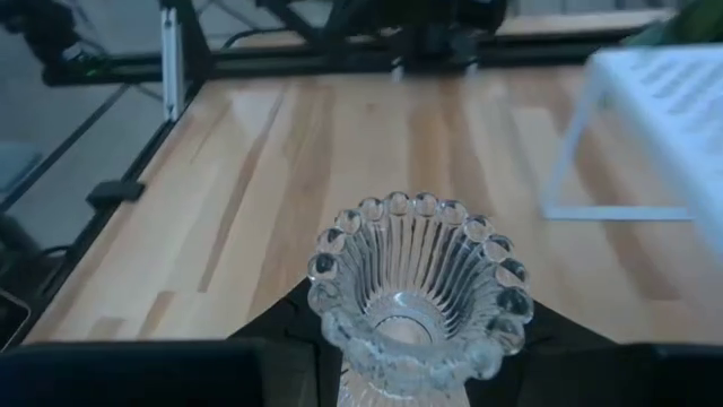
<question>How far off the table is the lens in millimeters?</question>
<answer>273</answer>
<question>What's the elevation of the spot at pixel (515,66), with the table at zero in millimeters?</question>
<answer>0</answer>
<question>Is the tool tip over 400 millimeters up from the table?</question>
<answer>No</answer>
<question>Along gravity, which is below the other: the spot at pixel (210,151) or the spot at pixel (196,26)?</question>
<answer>spot at pixel (210,151)</answer>
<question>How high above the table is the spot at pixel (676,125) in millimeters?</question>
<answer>153</answer>
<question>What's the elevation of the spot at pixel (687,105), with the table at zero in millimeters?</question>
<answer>153</answer>
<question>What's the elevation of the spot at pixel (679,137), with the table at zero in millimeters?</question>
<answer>153</answer>
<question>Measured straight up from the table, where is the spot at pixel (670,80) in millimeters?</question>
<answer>153</answer>
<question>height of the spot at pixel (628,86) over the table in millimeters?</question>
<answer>153</answer>
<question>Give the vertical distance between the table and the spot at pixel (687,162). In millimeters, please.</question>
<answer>153</answer>
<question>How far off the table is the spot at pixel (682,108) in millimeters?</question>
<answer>153</answer>
